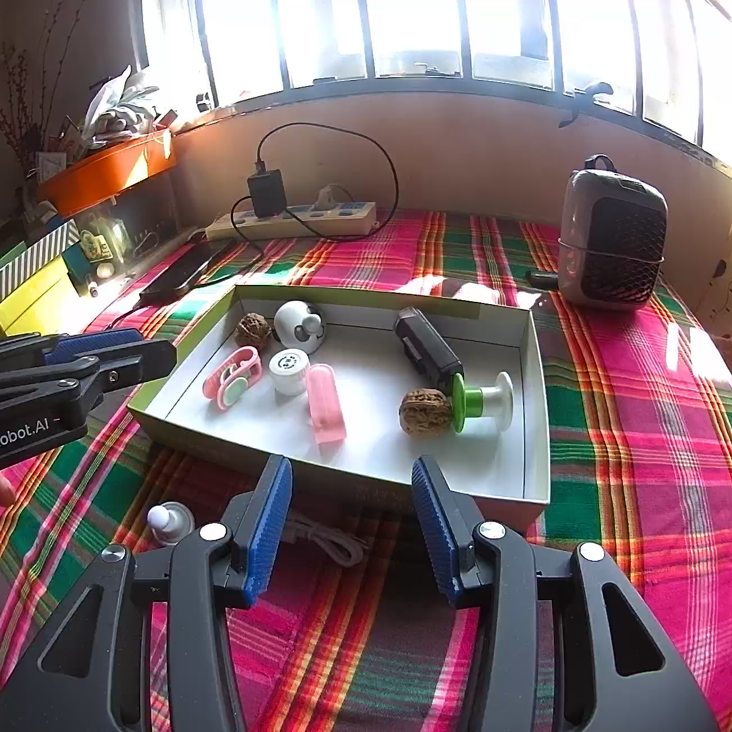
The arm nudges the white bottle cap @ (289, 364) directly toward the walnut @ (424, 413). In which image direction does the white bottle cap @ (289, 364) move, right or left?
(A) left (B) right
B
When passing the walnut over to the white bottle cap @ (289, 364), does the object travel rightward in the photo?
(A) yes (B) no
B
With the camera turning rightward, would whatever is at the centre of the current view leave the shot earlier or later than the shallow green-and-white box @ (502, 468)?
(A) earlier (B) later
A
